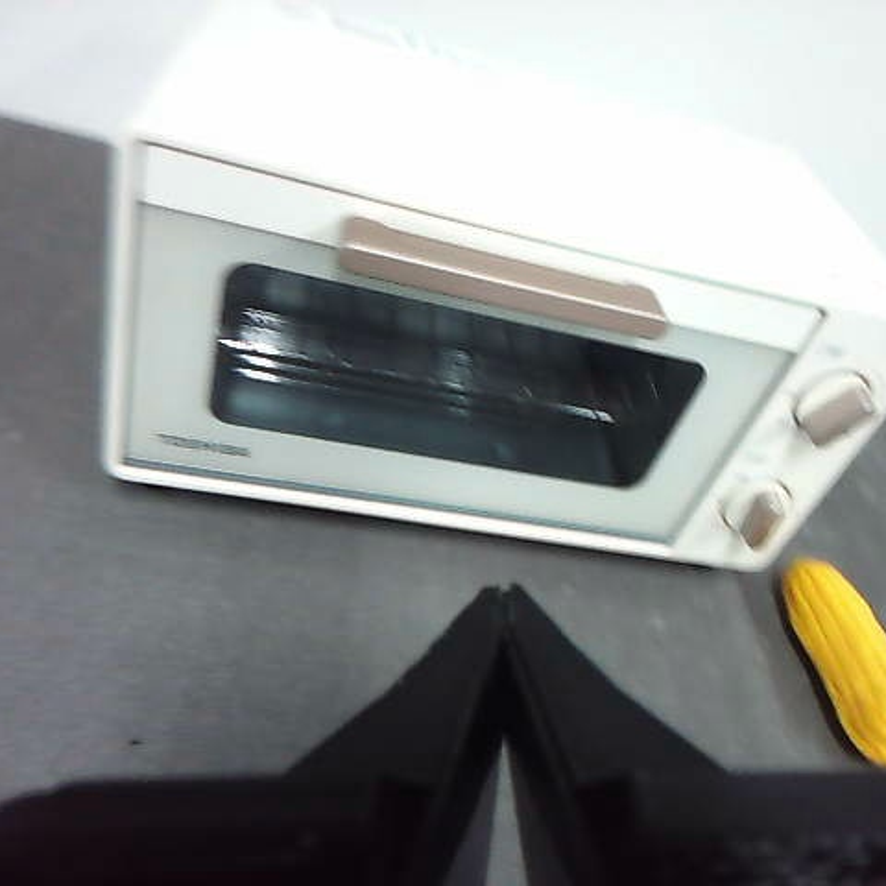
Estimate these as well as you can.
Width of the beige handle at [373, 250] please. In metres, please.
about 0.019 metres
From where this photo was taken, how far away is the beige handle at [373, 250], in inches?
about 12.3 inches
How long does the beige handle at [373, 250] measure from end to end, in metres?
about 0.130 metres
